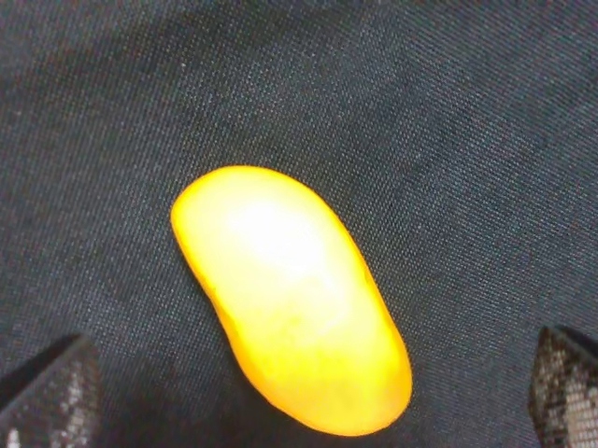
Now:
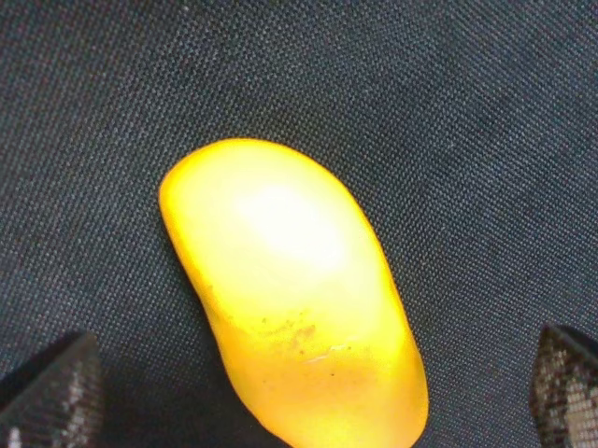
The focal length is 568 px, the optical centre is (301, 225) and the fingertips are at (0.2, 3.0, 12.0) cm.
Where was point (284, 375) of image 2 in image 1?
[279, 358]
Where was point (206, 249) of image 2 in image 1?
[208, 259]
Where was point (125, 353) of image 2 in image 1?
[157, 350]
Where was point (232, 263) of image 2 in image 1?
[229, 268]
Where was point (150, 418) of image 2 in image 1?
[182, 406]
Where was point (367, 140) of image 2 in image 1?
[345, 157]
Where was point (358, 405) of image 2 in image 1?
[344, 380]
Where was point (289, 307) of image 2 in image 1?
[278, 301]
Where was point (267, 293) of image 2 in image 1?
[259, 291]
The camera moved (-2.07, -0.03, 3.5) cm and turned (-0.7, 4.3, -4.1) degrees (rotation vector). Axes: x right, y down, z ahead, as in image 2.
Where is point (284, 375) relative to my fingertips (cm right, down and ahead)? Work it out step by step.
Same point in image 1: (279, 358)
Lens distortion: small
With the camera's turn undone = (279, 358) rotated by (0.7, -4.3, 4.1) degrees = (227, 348)
Parallax in x = 227 - 284 = -57 px
Pixels from centre = 227 - 301 = -74 px
Depth = (focal length × move right - pixels from centre × move ahead) / parallax = (568 × (-2.07) - (-74) × 3.5) / (-57) = (-1175.76 - (-259)) / (-57) = -916.76 / (-57) = 16.1 cm
Right of the camera = (x - centre x) × depth / focal length = (284 - 301) × 16.1 / 568 = -0.5 cm
Down from the camera = (y - centre y) × depth / focal length = (375 - 225) × 16.1 / 568 = 4.3 cm
Offset = (right, down, depth) - fingertips = (-0.5, 4.3, 16.1) - (0.2, 3.0, 12.0) = (-0.7, 1.3, 4.1) cm
Between the fingers? no
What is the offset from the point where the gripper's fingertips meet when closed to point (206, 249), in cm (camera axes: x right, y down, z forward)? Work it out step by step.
Same point in image 1: (208, 259)
Lens distortion: small
With the camera's turn undone = (208, 259) rotated by (0.7, -4.3, 4.1) degrees = (162, 244)
Parallax in x = 162 - 206 = -44 px
Pixels from centre = 162 - 301 = -139 px
Depth = (focal length × move right - pixels from centre × move ahead) / parallax = (568 × (-2.07) - (-139) × 3.5) / (-44) = (-1175.76 - (-486.5)) / (-44) = -689.26 / (-44) = 15.7 cm
Right of the camera = (x - centre x) × depth / focal length = (206 - 301) × 15.7 / 568 = -2.6 cm
Down from the camera = (y - centre y) × depth / focal length = (249 - 225) × 15.7 / 568 = 0.7 cm
Offset = (right, down, depth) - fingertips = (-2.6, 0.7, 15.7) - (0.2, 3.0, 12.0) = (-2.8, -2.3, 3.7) cm
Between the fingers? no
